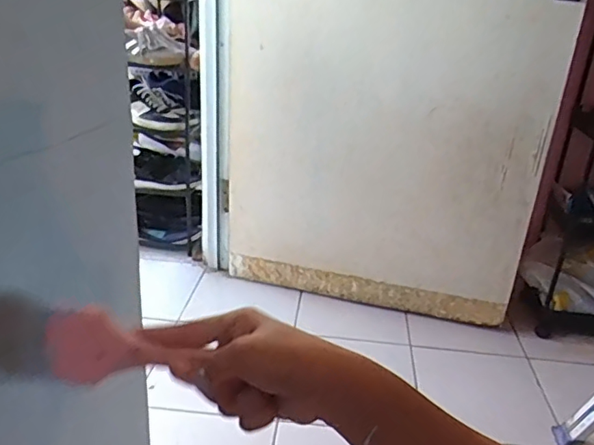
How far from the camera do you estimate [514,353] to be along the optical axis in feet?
4.68

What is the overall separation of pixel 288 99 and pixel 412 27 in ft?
1.17

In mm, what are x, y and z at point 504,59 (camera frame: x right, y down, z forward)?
(482, -378, 1200)

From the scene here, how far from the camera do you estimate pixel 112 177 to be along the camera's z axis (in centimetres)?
58.4

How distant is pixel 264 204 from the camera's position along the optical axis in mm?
1549

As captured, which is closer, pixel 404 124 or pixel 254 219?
pixel 404 124

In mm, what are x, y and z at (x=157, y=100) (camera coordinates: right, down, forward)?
(-457, -401, 1764)

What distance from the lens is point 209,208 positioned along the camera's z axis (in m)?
1.69

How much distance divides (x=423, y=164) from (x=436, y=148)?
51mm

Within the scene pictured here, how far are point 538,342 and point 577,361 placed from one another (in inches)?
4.45

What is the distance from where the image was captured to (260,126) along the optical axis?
1459 mm

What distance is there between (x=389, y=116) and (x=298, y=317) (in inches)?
25.26

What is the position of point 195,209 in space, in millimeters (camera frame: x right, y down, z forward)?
(-346, -44, 1831)

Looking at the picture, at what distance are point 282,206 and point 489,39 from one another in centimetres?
70.1

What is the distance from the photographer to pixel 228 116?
4.972ft

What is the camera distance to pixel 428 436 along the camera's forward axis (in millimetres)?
366

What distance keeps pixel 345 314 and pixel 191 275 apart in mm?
502

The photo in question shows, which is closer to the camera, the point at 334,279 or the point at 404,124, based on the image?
the point at 404,124

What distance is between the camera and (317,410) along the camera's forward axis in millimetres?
373

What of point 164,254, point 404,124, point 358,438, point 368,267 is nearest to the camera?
point 358,438

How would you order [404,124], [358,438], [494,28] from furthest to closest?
[404,124] → [494,28] → [358,438]

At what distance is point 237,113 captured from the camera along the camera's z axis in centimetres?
148.8
